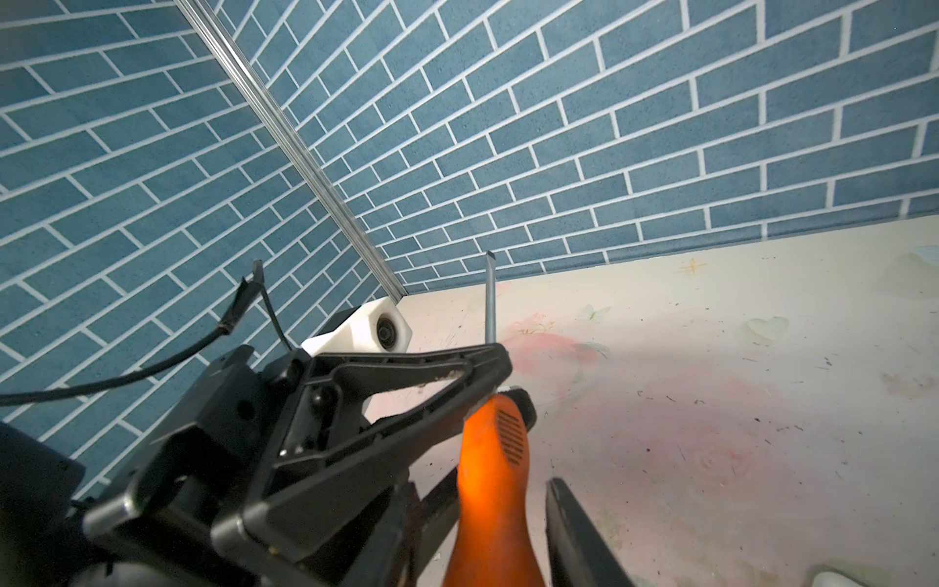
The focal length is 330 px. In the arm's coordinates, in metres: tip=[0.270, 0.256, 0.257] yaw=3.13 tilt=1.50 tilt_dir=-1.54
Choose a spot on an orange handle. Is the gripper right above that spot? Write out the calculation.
Orange handle: pixel (493, 555)
Going straight down, the gripper lands at: (474, 497)
Offset right in the image ≈ 0.009 m
Offset up in the image ≈ -0.019 m
Image right, in the arm's axes = (cos(yaw), sin(yaw)) = (cos(3.13), sin(3.13)) = (-1.000, 0.012)
Image up, in the arm's axes = (-sin(yaw), cos(yaw)) = (-0.012, -1.000)
Move = offset right × image right + offset up × image up = 0.009 × (-1.000, 0.012) + (-0.019) × (-0.012, -1.000) = (-0.009, 0.019) m
New position = tip + move = (0.270, 0.256) + (-0.009, 0.019) = (0.261, 0.275) m
Length of the move = √((-0.009)² + 0.019²) = 0.021 m
Lined up (within 0.02 m)? 0.021 ≥ 0.02, so no
